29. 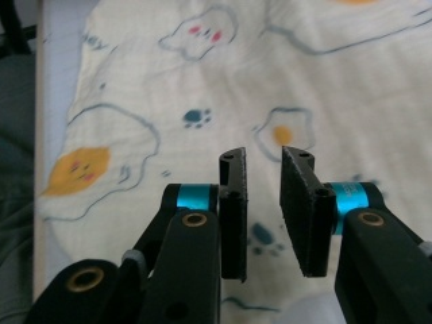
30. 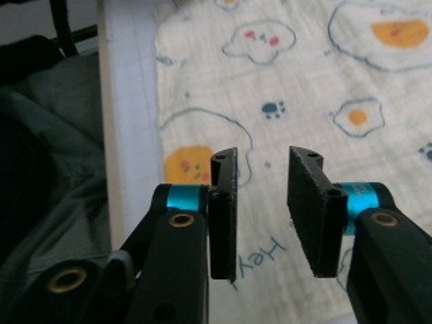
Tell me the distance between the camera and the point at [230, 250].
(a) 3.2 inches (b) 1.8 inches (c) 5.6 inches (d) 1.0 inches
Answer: a
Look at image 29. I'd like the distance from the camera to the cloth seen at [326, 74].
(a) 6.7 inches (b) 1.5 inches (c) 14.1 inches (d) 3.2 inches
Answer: a
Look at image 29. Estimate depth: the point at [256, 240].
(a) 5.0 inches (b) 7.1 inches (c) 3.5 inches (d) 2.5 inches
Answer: a
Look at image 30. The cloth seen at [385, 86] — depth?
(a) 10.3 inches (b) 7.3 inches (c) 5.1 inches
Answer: b
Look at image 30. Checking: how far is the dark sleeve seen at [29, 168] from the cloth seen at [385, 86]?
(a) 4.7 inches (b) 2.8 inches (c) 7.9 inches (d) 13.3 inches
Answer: d
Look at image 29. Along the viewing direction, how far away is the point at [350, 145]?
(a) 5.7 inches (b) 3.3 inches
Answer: a
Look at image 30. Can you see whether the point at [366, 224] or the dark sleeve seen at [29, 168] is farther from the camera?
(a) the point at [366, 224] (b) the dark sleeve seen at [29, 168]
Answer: b
